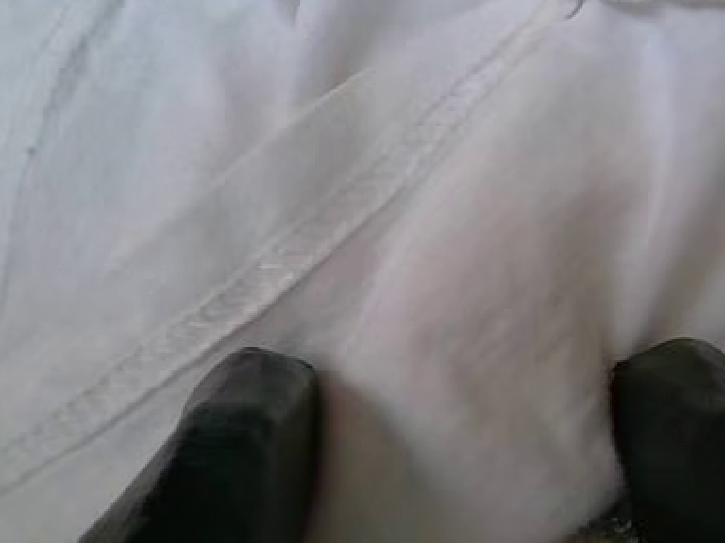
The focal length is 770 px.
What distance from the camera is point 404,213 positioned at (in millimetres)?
97

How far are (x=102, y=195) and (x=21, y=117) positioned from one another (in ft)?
0.063

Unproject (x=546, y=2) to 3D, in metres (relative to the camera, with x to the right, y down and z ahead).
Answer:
(0.024, -0.035, 0.100)

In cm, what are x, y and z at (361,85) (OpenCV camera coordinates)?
(0.0, -2.5, 10.6)

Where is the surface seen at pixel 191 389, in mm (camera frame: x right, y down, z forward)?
(-23, 16, 102)

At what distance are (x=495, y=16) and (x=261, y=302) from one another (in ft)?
0.160

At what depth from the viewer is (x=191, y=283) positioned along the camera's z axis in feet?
0.346

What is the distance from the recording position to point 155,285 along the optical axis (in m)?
0.107

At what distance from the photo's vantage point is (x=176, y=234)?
10.8 centimetres

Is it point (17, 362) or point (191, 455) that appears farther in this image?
point (17, 362)

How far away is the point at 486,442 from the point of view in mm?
88

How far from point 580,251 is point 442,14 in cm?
3.9

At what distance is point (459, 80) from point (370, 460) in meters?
0.050

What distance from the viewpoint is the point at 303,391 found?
0.088m

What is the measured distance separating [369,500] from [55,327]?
0.053 m

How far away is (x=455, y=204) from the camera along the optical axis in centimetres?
9.4

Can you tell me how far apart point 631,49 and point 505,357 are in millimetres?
42

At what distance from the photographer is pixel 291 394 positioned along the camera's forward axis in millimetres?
83

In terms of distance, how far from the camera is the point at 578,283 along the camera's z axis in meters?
0.091

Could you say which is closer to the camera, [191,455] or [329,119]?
[191,455]
